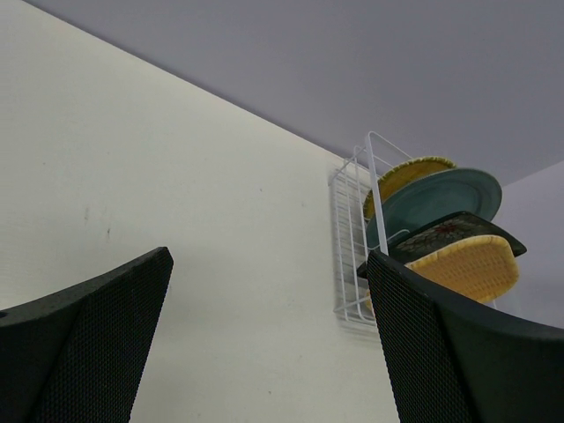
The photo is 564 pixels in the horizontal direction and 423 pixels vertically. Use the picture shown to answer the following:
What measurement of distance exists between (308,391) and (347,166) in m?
0.42

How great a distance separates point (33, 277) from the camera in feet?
0.97

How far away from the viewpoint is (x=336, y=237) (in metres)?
0.58

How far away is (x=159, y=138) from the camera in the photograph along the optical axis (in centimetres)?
43.8

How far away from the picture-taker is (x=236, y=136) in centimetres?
52.6

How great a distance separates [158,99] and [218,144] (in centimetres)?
10.0

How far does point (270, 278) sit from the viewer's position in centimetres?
45.8

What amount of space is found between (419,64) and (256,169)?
11.47 inches

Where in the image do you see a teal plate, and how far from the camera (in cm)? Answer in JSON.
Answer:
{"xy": [440, 195], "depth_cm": 53.0}

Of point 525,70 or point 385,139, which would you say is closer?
point 525,70

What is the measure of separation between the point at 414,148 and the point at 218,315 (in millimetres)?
522

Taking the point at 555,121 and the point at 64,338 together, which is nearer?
the point at 64,338

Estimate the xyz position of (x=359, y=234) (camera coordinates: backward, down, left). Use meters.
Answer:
(-0.619, 0.038, -0.140)

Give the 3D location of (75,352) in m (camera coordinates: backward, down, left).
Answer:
(-0.083, 0.034, 0.050)

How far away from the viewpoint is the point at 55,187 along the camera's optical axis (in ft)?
1.11

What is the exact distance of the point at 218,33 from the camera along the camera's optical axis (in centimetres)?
44.8

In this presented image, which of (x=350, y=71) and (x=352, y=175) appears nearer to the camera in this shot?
(x=350, y=71)

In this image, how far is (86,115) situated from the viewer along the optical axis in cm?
38.8
